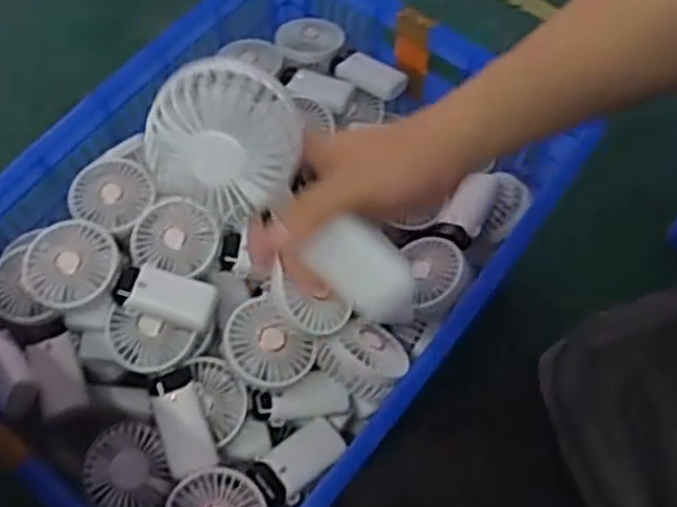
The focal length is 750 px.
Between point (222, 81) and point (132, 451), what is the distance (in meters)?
0.452

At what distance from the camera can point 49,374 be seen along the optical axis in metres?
0.714

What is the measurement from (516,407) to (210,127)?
0.972ft

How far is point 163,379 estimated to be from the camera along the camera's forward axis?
0.735 m

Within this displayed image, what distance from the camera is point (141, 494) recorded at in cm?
69.9

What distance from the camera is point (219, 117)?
401 mm

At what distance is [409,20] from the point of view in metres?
0.925

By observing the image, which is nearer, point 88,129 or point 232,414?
point 232,414

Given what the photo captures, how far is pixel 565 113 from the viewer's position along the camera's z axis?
1.387 ft

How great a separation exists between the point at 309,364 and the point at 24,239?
35.7 cm

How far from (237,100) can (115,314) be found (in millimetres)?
384

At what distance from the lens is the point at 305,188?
42.9cm

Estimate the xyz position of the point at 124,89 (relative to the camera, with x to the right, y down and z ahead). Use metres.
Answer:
(-0.261, -0.200, 0.885)

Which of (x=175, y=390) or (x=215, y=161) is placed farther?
(x=175, y=390)

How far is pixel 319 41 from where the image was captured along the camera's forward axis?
38.71 inches

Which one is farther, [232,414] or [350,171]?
[232,414]

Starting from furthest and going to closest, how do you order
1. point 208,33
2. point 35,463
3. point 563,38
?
point 208,33 → point 35,463 → point 563,38

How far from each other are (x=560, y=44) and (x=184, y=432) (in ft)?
1.585

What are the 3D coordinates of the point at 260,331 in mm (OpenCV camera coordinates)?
(-76, 74, 725)

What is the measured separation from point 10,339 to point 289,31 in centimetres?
52.8

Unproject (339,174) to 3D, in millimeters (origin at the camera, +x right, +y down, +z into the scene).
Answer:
(0, -46, 427)

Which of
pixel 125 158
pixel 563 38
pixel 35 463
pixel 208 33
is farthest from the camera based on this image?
pixel 208 33

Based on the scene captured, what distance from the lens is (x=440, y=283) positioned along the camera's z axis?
82.3 centimetres
